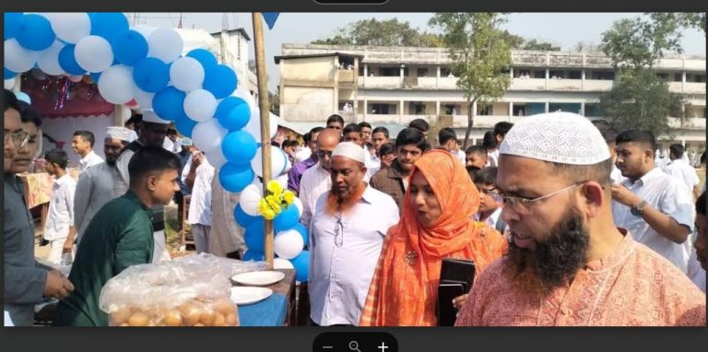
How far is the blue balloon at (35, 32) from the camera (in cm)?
225.8
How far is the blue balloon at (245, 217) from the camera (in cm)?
333.2
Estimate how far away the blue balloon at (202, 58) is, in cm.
305.3
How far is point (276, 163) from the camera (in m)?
3.44
